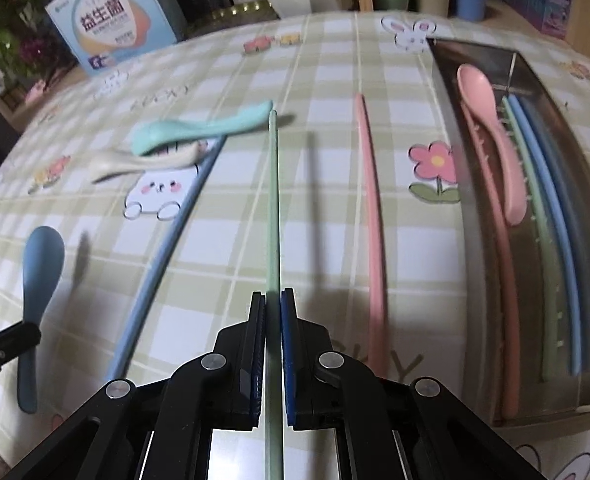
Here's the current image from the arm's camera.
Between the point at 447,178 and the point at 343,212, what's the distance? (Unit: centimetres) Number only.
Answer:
7.5
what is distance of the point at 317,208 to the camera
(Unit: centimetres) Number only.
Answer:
18.6
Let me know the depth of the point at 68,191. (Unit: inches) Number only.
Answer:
10.1
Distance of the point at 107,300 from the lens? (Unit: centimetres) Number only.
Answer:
17.9
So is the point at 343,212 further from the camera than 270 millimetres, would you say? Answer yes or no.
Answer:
no
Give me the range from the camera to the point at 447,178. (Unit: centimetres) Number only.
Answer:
17.9
